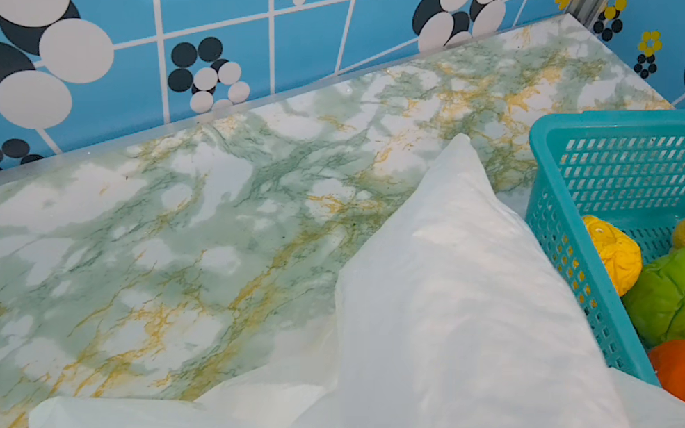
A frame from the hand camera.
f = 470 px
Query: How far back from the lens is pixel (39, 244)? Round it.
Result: ~38 centimetres.
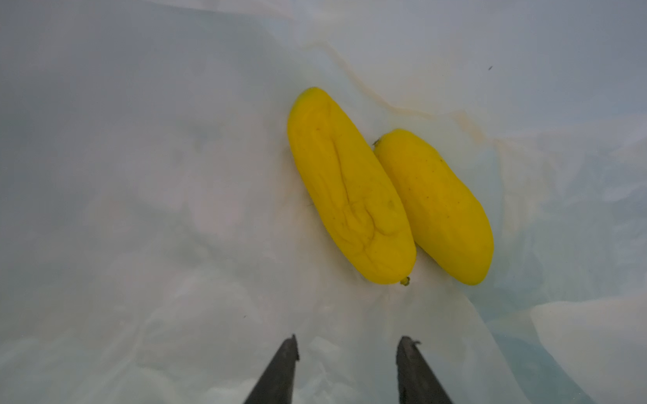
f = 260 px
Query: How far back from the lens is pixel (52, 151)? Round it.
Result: ~14 centimetres.
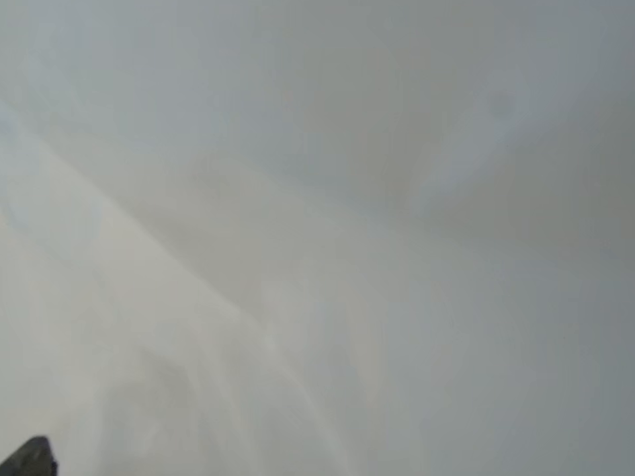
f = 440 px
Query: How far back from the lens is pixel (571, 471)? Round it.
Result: ~17 centimetres.
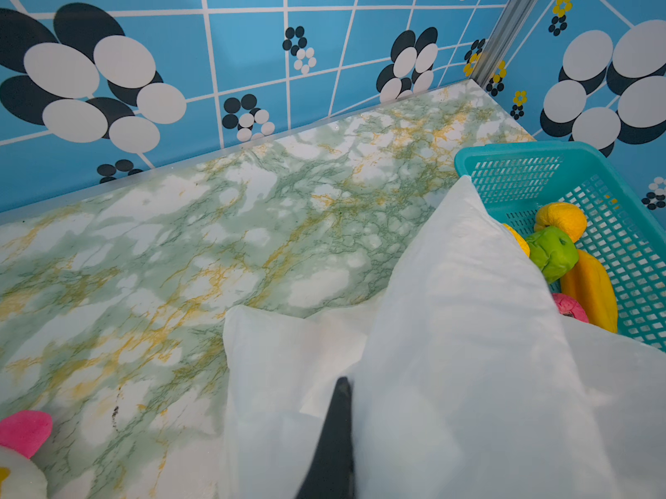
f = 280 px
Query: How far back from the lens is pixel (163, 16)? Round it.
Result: ~30 centimetres.
